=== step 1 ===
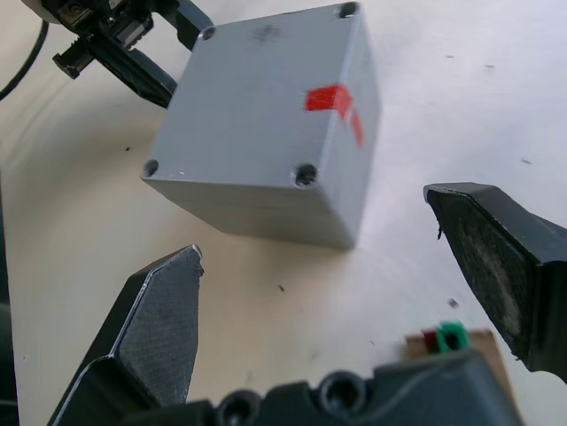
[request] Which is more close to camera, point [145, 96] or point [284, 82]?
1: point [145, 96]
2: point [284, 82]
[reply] 2
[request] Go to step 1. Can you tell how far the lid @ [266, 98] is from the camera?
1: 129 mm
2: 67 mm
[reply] 1
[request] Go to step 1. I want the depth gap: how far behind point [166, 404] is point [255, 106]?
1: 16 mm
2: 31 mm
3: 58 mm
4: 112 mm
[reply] 3
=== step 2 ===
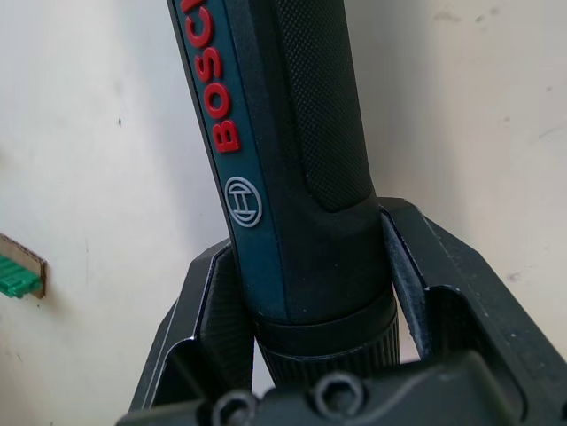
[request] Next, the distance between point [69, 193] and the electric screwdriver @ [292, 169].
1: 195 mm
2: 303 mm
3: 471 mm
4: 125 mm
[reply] 4
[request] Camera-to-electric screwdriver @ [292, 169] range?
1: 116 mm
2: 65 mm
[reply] 2
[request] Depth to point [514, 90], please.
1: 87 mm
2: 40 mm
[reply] 1
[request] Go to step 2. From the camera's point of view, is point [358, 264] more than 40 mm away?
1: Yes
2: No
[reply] 1
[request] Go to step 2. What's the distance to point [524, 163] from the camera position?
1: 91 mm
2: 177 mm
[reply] 1
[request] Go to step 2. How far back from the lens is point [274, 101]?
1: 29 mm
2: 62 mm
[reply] 2
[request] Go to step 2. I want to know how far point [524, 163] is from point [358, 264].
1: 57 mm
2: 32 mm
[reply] 1
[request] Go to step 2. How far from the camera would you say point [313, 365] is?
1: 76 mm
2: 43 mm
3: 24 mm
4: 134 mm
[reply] 1
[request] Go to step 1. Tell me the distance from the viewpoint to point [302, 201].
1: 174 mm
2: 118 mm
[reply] 2
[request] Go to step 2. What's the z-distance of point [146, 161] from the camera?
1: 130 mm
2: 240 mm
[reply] 1
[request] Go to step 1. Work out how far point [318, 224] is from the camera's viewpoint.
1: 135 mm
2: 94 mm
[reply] 1
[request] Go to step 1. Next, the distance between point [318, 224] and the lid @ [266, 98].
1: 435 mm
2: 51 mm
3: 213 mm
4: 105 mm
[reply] 2
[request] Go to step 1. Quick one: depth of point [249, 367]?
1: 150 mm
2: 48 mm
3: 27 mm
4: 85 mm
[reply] 1
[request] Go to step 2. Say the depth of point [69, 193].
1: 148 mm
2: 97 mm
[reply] 1
